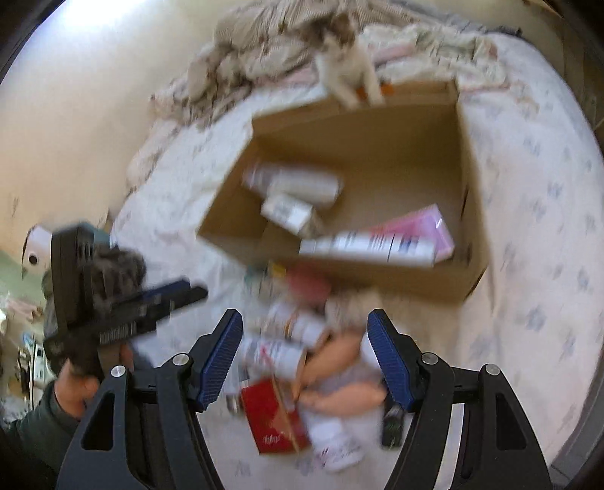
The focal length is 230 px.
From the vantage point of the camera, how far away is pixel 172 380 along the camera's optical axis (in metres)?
0.060

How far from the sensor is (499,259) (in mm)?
164

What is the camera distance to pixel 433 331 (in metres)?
0.175

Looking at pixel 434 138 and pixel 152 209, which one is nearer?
pixel 434 138

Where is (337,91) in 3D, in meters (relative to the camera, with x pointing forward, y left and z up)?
(0.330, -0.059, 0.278)

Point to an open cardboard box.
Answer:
(464, 188)

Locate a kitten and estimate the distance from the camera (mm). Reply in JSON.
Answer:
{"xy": [347, 71], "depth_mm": 275}

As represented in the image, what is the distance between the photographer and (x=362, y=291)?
7.94 inches

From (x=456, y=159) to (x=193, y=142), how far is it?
93.7cm

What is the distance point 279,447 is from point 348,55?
1.565 ft

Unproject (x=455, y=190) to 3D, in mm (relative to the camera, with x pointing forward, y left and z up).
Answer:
(216, -172, 69)

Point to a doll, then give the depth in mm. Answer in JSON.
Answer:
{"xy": [345, 400], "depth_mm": 167}

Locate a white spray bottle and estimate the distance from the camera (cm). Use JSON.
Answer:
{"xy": [368, 245], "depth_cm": 19.8}

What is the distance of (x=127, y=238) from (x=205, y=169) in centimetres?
46.2

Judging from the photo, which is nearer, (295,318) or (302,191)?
(295,318)

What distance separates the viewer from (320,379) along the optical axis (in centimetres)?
19.5

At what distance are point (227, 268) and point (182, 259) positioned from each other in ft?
0.510

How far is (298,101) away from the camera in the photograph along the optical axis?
481 millimetres

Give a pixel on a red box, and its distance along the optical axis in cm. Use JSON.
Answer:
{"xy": [273, 417], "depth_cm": 17.5}

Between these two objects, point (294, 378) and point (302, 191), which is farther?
point (302, 191)

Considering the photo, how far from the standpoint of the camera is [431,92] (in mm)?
276

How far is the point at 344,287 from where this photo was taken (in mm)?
215
